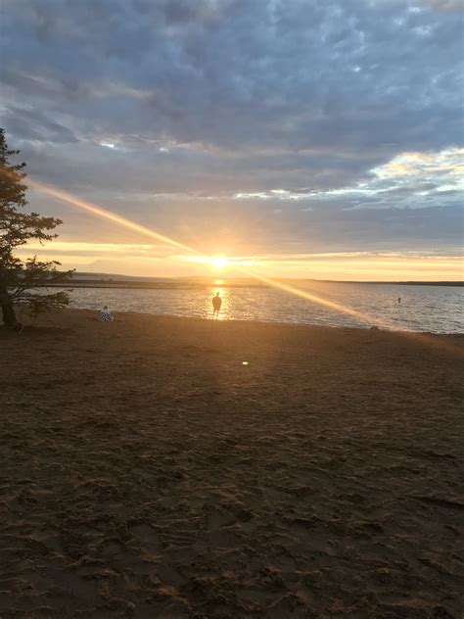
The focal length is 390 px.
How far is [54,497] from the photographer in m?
4.96

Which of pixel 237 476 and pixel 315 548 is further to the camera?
pixel 237 476

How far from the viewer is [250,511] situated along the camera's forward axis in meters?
4.85

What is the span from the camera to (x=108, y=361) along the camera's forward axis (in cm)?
1380

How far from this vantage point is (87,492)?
16.8 ft

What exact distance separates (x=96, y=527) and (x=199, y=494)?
53.2 inches

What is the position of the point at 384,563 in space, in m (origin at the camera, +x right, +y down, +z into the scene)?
(1.56, 2.61, 4.04)

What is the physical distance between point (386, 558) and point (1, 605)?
3631 mm

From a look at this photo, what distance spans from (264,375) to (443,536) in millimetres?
8282

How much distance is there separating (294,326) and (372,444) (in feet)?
76.6

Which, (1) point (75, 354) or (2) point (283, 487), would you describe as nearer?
(2) point (283, 487)

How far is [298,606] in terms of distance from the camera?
11.2ft

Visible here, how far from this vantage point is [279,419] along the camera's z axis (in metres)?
8.31

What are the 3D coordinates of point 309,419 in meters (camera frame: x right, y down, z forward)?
(1.67, 2.36, 8.41)

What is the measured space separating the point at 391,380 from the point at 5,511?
11.1 metres

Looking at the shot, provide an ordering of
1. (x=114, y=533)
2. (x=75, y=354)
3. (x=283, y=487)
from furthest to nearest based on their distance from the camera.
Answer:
(x=75, y=354)
(x=283, y=487)
(x=114, y=533)

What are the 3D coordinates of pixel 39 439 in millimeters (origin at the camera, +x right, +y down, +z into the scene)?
(-3280, 2212, 6703)

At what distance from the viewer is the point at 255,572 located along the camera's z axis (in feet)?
12.5

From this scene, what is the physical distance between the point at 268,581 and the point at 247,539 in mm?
665

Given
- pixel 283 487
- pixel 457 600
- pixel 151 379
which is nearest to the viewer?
pixel 457 600

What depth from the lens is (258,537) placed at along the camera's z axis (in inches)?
172

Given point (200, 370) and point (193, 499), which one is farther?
point (200, 370)

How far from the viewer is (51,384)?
1037cm
